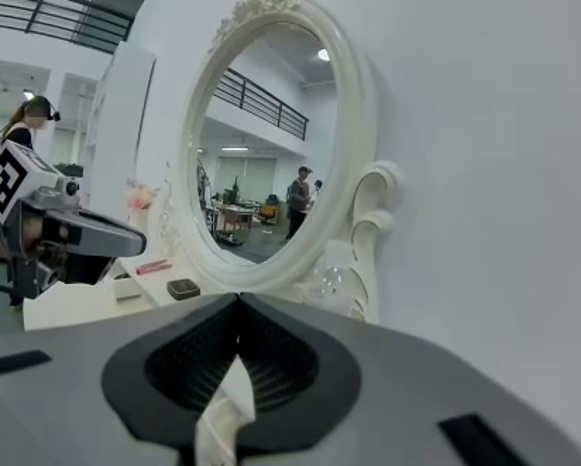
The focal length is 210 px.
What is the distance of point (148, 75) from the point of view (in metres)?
0.914

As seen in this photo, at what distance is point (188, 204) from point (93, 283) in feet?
1.297

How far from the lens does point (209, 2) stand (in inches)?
20.54

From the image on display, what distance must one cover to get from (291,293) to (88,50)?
418.2 centimetres

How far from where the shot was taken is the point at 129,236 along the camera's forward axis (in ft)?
0.574

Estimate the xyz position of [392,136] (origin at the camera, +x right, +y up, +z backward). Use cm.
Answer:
(15.5, 13.4, -28.6)

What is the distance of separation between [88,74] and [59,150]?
1.290 metres

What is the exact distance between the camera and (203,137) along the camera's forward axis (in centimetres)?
54.3

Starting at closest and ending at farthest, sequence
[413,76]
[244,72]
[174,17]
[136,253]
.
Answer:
[136,253] < [413,76] < [244,72] < [174,17]

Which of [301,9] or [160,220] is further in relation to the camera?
[160,220]

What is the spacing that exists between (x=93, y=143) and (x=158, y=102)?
569mm

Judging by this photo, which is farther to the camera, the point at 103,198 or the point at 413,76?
the point at 103,198

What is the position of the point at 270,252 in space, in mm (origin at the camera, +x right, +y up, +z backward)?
(-39, -37, -417)

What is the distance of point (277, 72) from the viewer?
0.378m

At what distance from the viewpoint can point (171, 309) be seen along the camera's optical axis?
8.7 cm

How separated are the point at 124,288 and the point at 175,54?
1.083m

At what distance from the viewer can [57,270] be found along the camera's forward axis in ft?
0.513

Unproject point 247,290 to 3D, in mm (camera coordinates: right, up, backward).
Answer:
(-79, -111, -405)

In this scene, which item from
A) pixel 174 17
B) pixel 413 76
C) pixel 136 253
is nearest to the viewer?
pixel 136 253

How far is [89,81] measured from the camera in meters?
1.759

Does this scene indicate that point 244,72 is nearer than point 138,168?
Yes

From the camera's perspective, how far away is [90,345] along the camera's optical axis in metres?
0.044

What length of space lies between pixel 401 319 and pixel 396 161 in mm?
232
